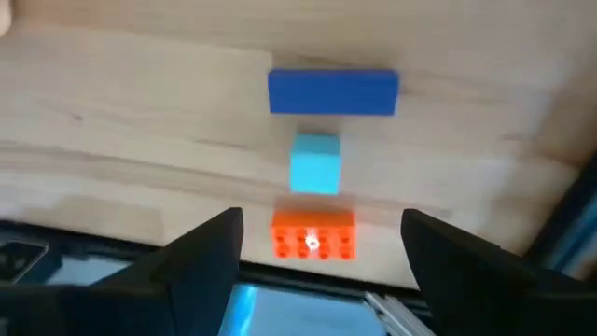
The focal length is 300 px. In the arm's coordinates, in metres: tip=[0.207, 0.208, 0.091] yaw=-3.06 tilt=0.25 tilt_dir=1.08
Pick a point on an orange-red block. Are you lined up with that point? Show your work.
Orange-red block: pixel (312, 232)
Going straight down, the gripper lands at: (334, 117)
Gap right in the picture ≈ -0.010 m
Gap up in the picture ≈ -0.091 m
Picture right, in the arm's axes = (cos(yaw), sin(yaw)) = (cos(-3.06), sin(-3.06)) = (-0.997, -0.082)
Picture up, in the arm's axes = (-sin(yaw), cos(yaw)) = (0.082, -0.997)
Move = gap right * picture right + gap up * picture up = -0.010 * (-0.997, -0.082) + (-0.091) * (0.082, -0.997) = (0.003, 0.092) m
Target = tip + move = (0.207, 0.208) + (0.003, 0.092) = (0.210, 0.300) m
Length of the move = sqrt(0.003^2 + 0.092^2) = 0.092 m
Lined up (within 0.02 m)? 0.092 >= 0.02, so no
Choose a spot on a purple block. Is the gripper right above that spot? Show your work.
Purple block: pixel (333, 91)
Going straight down, the gripper lands at: (334, 117)
Gap right in the picture ≈ -0.002 m
Gap up in the picture ≈ 0.016 m
Picture right, in the arm's axes = (cos(yaw), sin(yaw)) = (cos(-3.06), sin(-3.06)) = (-0.997, -0.082)
Picture up, in the arm's axes = (-sin(yaw), cos(yaw)) = (0.082, -0.997)
Move = gap right * picture right + gap up * picture up = -0.002 * (-0.997, -0.082) + 0.016 * (0.082, -0.997) = (0.003, -0.016) m
Target = tip + move = (0.207, 0.208) + (0.003, -0.016) = (0.210, 0.192) m
Length of the move = sqrt(0.003^2 + (-0.016)^2) = 0.016 m
Lined up (within 0.02 m)? 0.016 < 0.02, so yes
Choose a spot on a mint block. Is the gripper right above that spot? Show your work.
Mint block: pixel (315, 163)
Going straight down, the gripper lands at: (334, 117)
Gap right in the picture ≈ -0.009 m
Gap up in the picture ≈ -0.025 m
Picture right, in the arm's axes = (cos(yaw), sin(yaw)) = (cos(-3.06), sin(-3.06)) = (-0.997, -0.082)
Picture up, in the arm's axes = (-sin(yaw), cos(yaw)) = (0.082, -0.997)
Move = gap right * picture right + gap up * picture up = -0.009 * (-0.997, -0.082) + (-0.025) * (0.082, -0.997) = (0.007, 0.026) m
Target = tip + move = (0.207, 0.208) + (0.007, 0.026) = (0.214, 0.234) m
Length of the move = sqrt(0.007^2 + 0.026^2) = 0.027 m
Lined up (within 0.02 m)? 0.027 >= 0.02, so no
